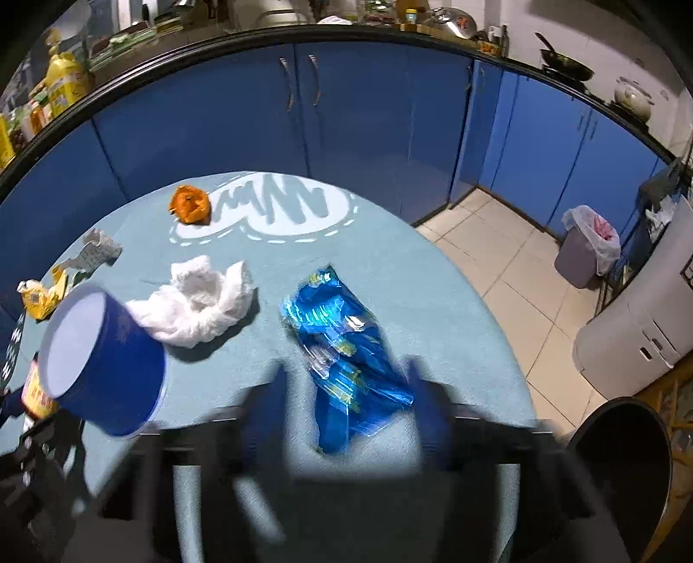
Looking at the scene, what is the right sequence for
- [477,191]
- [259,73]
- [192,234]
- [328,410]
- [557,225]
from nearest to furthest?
[328,410] → [192,234] → [259,73] → [557,225] → [477,191]

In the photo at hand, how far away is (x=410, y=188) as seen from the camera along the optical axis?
887 mm

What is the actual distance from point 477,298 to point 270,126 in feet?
1.587

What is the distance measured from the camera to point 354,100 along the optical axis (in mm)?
499

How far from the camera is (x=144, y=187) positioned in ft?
1.085

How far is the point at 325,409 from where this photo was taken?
104mm

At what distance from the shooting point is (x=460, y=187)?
1.150 m

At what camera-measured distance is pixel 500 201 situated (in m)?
1.251

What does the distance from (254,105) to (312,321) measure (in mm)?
463

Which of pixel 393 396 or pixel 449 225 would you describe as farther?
pixel 449 225

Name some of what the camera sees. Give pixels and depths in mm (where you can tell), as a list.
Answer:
- lined bin (585, 251)
- black bin (624, 468)
- blue foil wrapper (342, 347): 111 mm

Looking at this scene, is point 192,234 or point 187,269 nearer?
point 187,269

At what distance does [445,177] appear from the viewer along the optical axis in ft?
3.299

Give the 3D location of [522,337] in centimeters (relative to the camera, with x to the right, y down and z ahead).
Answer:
(61.5, 15.2, 77.1)

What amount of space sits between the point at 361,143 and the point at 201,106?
414 millimetres

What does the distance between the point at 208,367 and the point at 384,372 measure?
9.4cm

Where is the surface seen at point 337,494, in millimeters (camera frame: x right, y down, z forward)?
(-4, 87, 91)

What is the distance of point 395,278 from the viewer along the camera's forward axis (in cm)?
16.3
